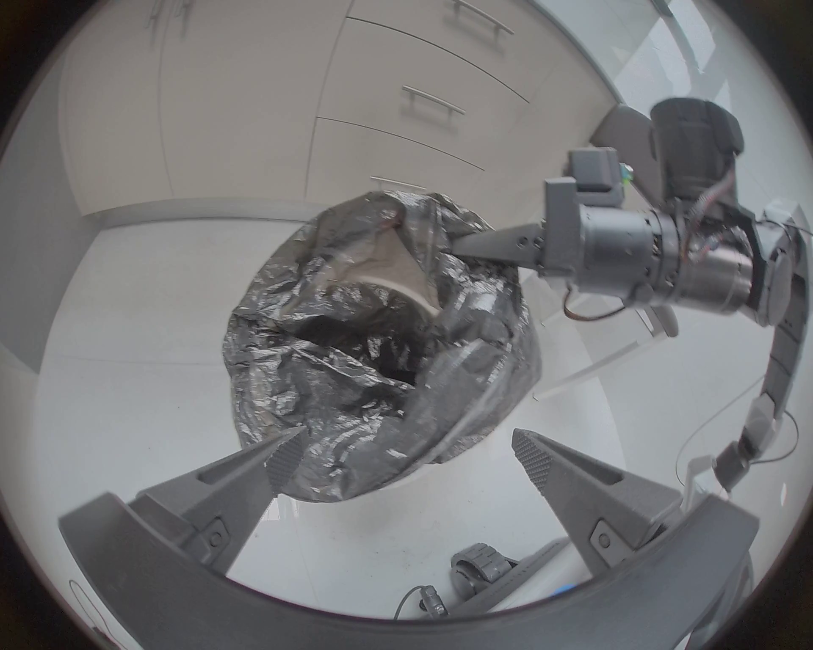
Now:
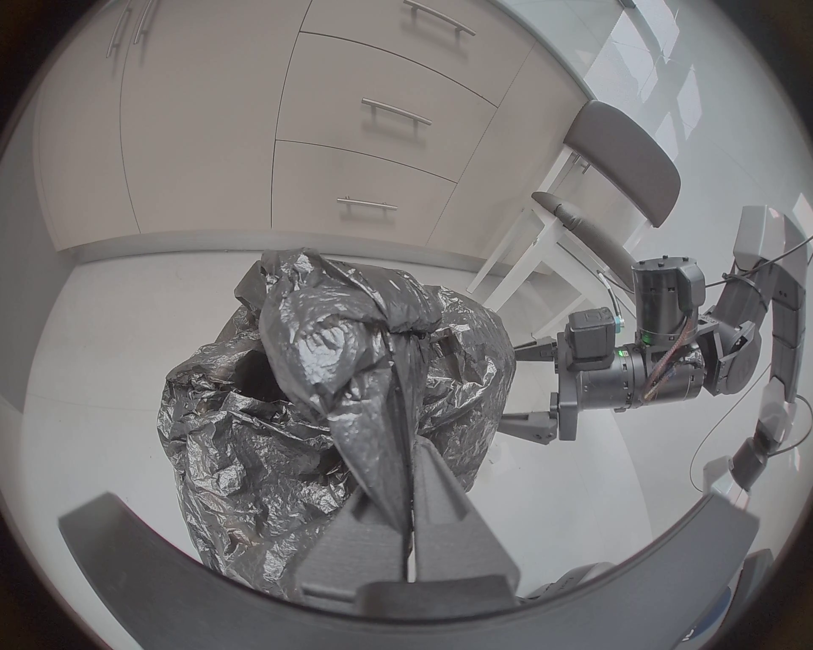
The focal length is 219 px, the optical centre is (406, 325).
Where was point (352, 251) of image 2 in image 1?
hidden
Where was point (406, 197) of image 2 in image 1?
[435, 180]
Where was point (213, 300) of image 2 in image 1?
[244, 264]
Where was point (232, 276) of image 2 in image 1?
[266, 242]
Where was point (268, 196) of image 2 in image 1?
[305, 169]
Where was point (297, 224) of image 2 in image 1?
[330, 198]
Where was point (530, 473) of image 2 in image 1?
hidden
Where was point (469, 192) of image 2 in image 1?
[495, 180]
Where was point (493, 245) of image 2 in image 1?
hidden
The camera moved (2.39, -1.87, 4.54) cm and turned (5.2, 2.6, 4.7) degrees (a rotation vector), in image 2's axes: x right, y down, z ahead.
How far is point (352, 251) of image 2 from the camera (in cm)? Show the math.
In image 1: hidden, so can't triangulate
Depth by eye ~ 68.6 cm
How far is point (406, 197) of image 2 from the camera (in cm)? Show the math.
In image 1: (435, 180)
Lens distortion: too large to triangulate
Depth by eye ~ 52.4 cm
